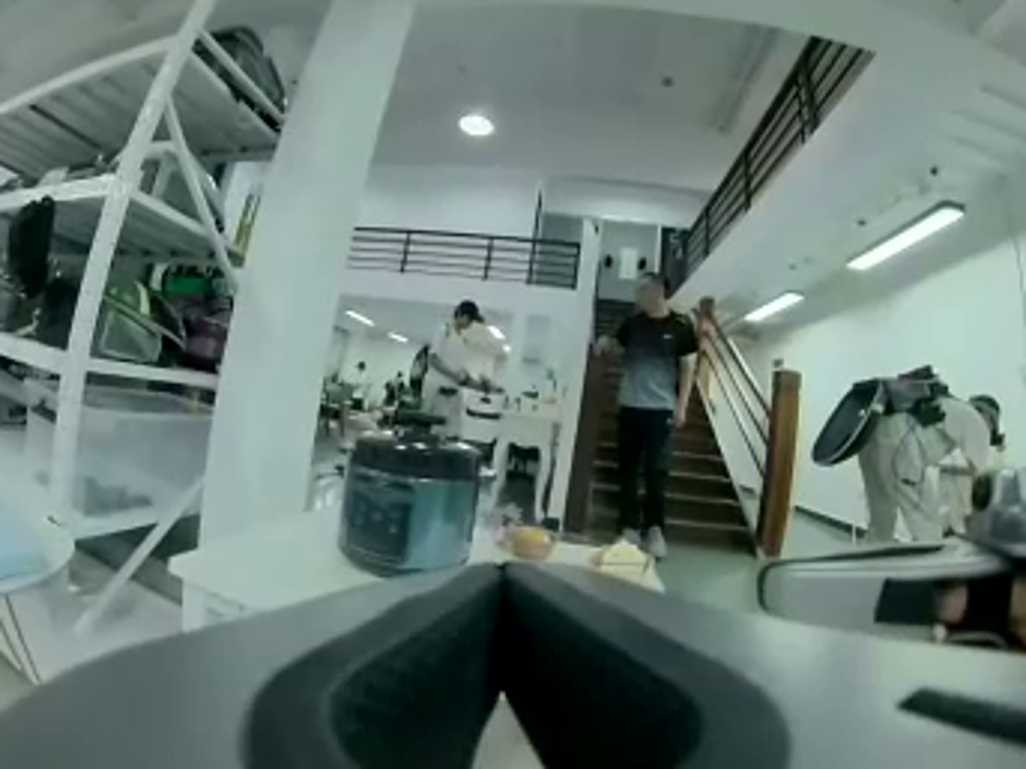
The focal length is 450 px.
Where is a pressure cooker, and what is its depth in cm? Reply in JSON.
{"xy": [411, 504], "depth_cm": 69.5}
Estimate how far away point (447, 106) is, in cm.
673.4
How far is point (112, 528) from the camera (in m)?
0.937
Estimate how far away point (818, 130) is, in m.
2.301
